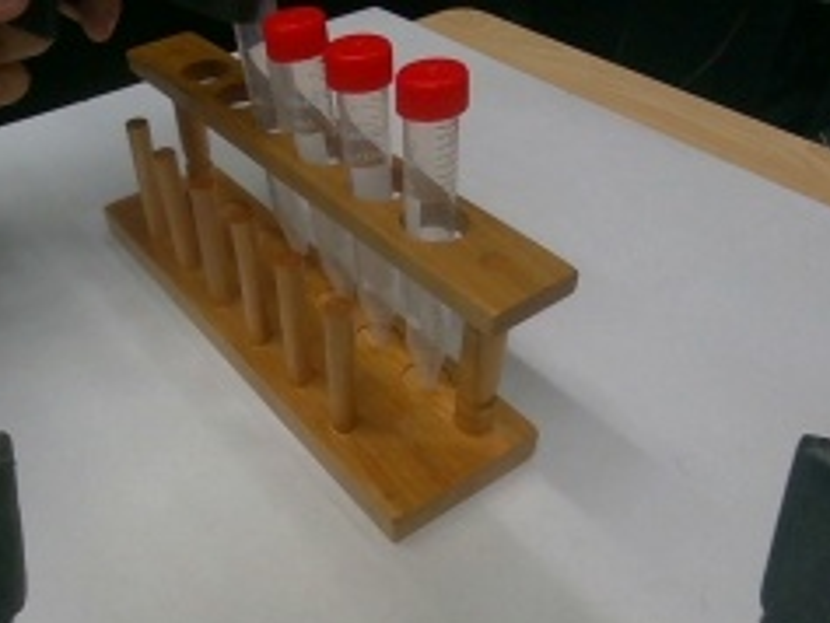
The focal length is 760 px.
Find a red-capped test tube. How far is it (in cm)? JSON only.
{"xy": [436, 78], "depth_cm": 21.3}
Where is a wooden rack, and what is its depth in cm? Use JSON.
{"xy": [415, 442], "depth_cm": 27.5}
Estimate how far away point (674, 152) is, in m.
0.431
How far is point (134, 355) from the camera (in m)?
0.336
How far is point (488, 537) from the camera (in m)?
0.265
